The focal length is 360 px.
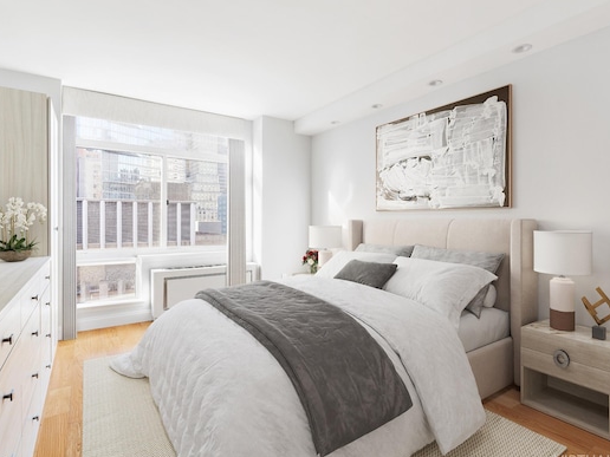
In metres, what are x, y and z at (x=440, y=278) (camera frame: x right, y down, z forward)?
(0.95, 0.35, 2.48)

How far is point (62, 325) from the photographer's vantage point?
3.91m

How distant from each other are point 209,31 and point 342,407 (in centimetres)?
263

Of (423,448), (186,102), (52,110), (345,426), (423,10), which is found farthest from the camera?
(186,102)

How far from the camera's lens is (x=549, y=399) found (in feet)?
7.77

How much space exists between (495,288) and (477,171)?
979 mm

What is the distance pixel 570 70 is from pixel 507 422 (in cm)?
236

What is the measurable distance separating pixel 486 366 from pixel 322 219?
2.95 m

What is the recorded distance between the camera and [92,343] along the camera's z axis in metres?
3.80

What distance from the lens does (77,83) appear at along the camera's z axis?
3752mm

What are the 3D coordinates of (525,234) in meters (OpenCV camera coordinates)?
(1.59, 0.04, 2.52)

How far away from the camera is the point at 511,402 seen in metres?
2.38

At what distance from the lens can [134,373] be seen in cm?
289

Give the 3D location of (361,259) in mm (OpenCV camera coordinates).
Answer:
(519, 278, 3270)

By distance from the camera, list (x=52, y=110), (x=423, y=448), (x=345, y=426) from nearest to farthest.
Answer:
(x=345, y=426) < (x=423, y=448) < (x=52, y=110)

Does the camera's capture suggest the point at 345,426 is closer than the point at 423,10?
Yes

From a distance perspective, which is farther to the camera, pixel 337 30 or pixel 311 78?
pixel 311 78

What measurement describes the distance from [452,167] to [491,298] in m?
1.20

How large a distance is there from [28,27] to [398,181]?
10.8ft

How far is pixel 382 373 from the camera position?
1704 millimetres

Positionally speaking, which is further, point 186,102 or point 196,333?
point 186,102

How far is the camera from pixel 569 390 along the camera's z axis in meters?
2.43

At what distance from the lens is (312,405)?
1.48 metres
